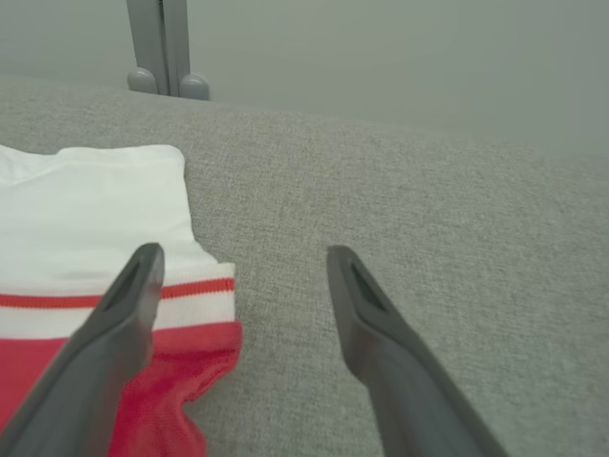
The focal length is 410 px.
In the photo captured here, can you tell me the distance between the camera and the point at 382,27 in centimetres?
47.7

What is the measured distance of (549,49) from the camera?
0.49 metres

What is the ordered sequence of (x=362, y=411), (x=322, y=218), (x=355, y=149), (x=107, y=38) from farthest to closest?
(x=107, y=38)
(x=355, y=149)
(x=322, y=218)
(x=362, y=411)

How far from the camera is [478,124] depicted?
0.55m

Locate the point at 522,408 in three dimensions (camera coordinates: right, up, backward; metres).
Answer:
(0.068, -0.057, -0.145)

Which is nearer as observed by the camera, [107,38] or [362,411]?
[362,411]

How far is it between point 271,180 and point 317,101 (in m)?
0.35

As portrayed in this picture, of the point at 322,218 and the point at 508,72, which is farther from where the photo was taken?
the point at 508,72

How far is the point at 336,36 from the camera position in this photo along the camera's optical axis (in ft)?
1.59

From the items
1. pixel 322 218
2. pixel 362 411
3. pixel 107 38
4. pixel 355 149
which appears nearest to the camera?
pixel 362 411

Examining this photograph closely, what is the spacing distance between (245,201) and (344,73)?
36.6 centimetres

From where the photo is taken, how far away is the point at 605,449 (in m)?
0.14

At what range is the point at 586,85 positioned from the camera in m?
0.51

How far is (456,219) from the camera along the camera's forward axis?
0.690 ft

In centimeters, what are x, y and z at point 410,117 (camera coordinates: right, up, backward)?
(13.0, 14.0, -54.7)

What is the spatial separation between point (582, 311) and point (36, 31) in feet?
2.02

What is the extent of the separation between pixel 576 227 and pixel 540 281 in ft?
0.16

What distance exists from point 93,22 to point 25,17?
0.09 meters

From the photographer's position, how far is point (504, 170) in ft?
0.82

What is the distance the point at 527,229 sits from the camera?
21.2 cm

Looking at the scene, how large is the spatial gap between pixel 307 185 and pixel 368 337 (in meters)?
0.14

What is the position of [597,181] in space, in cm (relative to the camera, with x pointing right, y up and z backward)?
(16.1, 2.6, -25.7)
